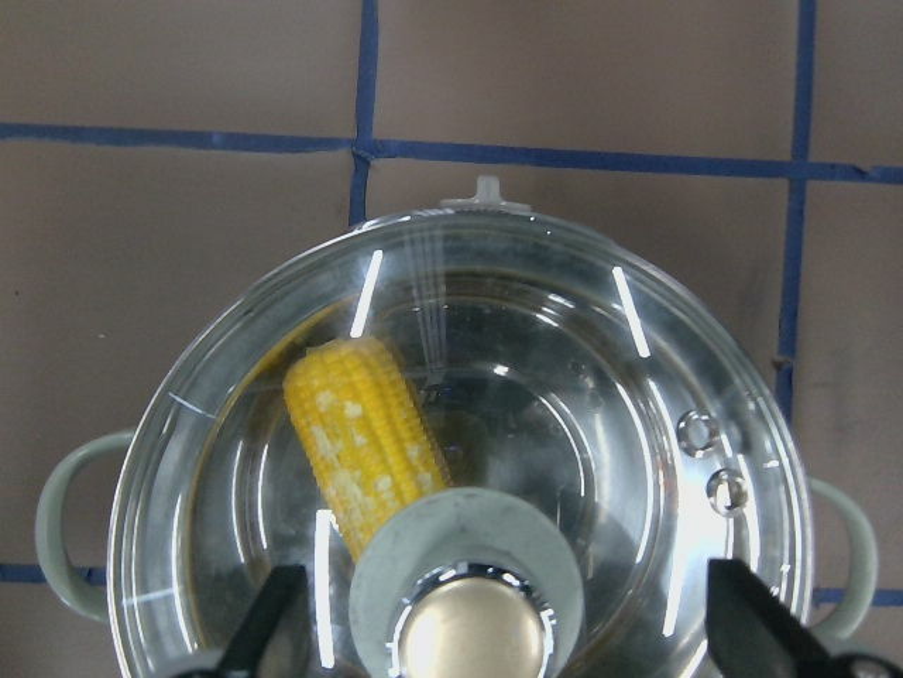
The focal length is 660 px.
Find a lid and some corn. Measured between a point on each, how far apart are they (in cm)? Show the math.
Lid: pixel (579, 389), depth ≈ 29.8 cm
Corn: pixel (374, 458), depth ≈ 25.9 cm
Difference across the image ≈ 9.1 cm
Depth difference = 29.8 − 25.9 = 3.9 cm
Straight-line distance = √(difference across the image² + depth difference²) = √(9.1² + 3.9²) = 9.9 cm
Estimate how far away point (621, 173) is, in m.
0.357
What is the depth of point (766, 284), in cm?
36.1
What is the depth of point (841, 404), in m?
0.364
